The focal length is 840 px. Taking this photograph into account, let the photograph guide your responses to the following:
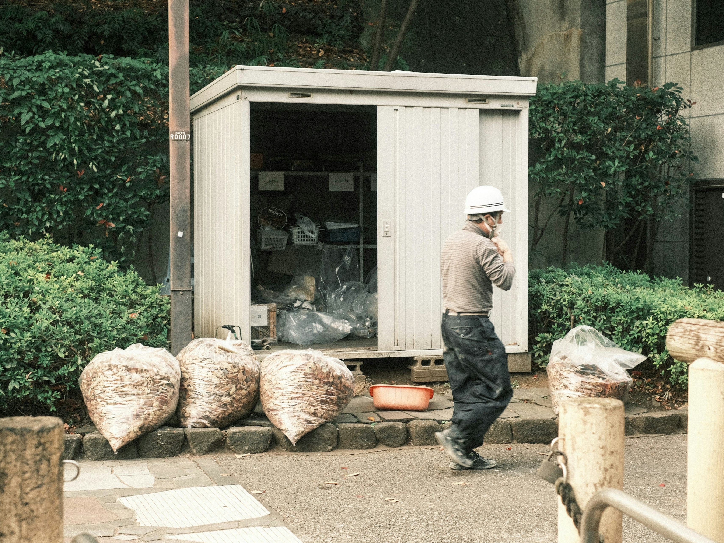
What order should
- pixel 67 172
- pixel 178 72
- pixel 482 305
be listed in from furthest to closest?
pixel 67 172, pixel 178 72, pixel 482 305

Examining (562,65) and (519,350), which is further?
(562,65)

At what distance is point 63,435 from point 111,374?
3.66 meters

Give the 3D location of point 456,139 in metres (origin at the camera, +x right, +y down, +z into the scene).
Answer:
(0.94, -1.31, 8.29)

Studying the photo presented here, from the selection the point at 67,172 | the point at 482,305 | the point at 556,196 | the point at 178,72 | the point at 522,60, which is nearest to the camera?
the point at 482,305

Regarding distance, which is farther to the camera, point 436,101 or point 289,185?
point 289,185

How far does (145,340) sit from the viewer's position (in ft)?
23.9

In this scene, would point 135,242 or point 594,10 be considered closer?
point 135,242

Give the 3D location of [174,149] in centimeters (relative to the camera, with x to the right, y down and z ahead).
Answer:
(-163, -107, 730)

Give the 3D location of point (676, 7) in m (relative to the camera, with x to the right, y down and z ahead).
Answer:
(4.34, -3.65, 11.54)

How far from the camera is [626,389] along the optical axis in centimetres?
712

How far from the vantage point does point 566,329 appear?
872 centimetres

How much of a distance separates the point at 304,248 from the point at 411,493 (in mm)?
6079

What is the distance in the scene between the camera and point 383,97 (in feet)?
26.6

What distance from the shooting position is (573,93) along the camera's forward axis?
1088 cm

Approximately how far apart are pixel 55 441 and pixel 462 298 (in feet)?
13.1

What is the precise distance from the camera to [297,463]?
243 inches

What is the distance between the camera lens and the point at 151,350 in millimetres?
6450

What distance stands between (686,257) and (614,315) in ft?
13.5

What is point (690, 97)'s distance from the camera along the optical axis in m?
11.3

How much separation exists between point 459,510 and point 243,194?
379 centimetres

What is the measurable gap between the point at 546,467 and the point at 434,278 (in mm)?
5338

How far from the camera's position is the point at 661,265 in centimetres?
1197
